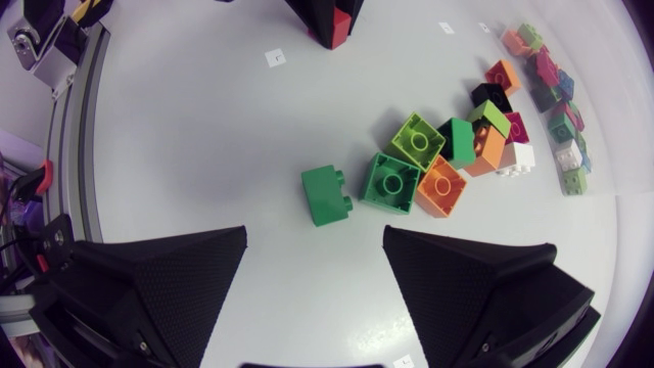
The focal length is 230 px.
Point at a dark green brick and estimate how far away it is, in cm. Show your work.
Location: (327, 194)
Edge pixels: (319, 168), (335, 221)
Size in pixels = sqrt((335 - 319)**2 + (221 - 168)**2) = 55 px
True size ~ 3.1 cm
Distance = focal length * true size / size in pixels = 230 * 3.1 / 55 = 13.0 cm
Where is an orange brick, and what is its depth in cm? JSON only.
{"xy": [441, 189], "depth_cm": 14.6}
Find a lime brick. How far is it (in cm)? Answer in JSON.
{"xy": [418, 138], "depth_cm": 15.2}
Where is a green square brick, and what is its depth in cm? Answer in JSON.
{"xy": [390, 182], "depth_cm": 14.8}
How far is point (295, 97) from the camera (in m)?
0.173
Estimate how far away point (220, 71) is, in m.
0.178
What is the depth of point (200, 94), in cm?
17.3
